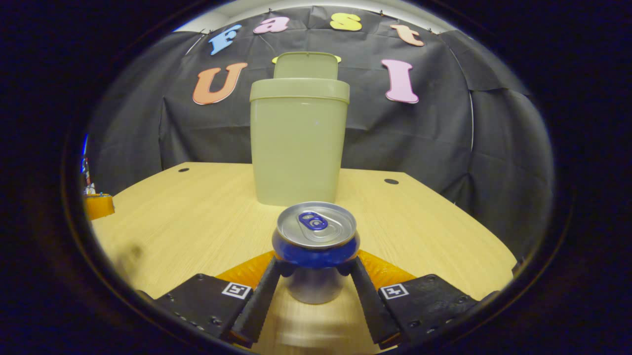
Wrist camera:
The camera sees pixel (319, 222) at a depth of 10.8cm.
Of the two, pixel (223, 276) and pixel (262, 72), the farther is pixel (262, 72).
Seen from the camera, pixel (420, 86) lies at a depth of 48.5cm.
